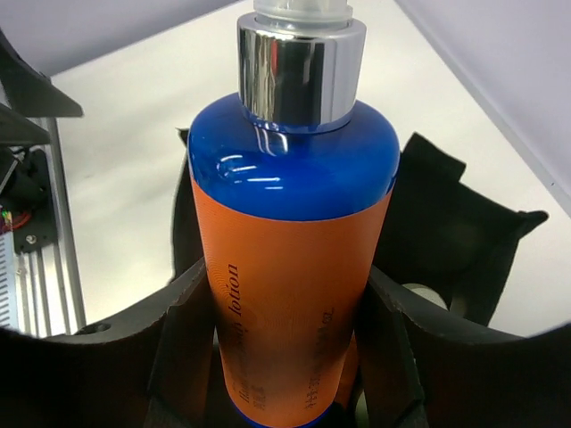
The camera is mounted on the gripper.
Query: What's the distance to the spot at pixel x=78, y=124 from the camera position?
Result: I'd say 66.4cm.
Query: What distance separates the spot at pixel x=189, y=120 from the camera?
Result: That's 62.8cm.
Query: What is the depth value of the spot at pixel x=550, y=325?
Result: I'd say 43.4cm.
Query: how far is the spot at pixel x=550, y=325 from the spot at pixel x=189, y=120 in real life
Result: ~62.6cm
